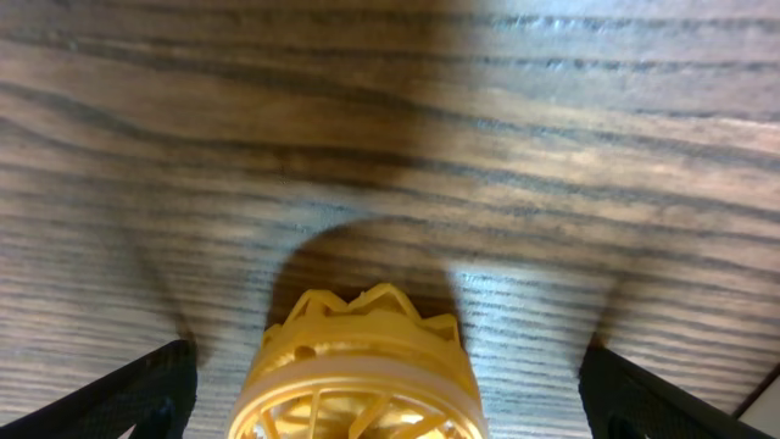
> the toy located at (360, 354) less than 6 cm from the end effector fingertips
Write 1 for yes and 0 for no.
1
